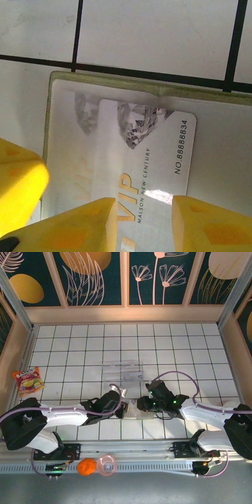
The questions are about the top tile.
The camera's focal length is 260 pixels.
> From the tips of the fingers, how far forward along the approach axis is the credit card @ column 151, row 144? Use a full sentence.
The approach depth from the fingertips to the credit card @ column 151, row 144 is about 1.6 inches.
